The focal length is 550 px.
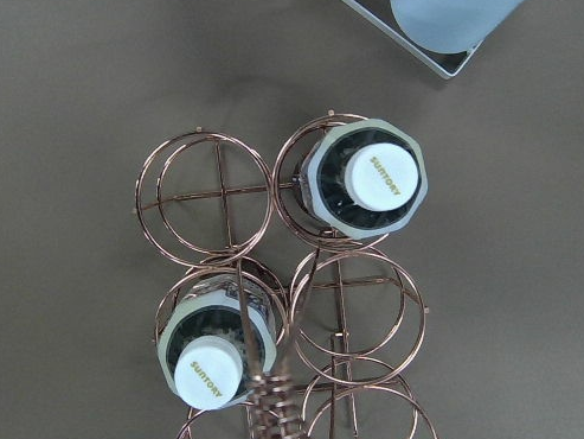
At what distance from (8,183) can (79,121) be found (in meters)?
0.080

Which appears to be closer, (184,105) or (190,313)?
(190,313)

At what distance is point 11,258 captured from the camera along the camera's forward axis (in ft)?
1.519

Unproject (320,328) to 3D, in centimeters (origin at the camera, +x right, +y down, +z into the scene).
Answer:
(2.4, 9.3, 47.3)

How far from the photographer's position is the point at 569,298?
0.475 m

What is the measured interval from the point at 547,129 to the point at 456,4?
0.182 meters

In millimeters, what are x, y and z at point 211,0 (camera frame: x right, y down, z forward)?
(-66, -179, 447)

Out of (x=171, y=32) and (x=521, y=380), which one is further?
(x=521, y=380)

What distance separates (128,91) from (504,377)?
400 mm

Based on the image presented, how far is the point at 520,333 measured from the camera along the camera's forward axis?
0.477 meters

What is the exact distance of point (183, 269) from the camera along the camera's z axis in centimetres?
46.7

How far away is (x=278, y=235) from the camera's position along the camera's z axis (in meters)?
0.465

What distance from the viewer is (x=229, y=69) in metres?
0.452

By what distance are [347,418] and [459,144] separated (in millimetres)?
252

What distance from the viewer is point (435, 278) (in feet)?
1.546

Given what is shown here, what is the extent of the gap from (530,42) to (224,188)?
0.913ft

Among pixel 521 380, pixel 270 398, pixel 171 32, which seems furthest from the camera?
pixel 521 380

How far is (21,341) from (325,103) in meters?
0.328

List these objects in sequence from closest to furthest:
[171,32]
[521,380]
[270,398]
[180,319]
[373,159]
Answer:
[373,159] < [270,398] < [180,319] < [171,32] < [521,380]

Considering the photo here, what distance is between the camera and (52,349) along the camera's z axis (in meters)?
0.471

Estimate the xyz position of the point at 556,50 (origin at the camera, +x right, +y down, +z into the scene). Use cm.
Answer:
(21.7, -13.9, 45.6)

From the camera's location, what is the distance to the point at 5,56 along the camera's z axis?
1.469 feet
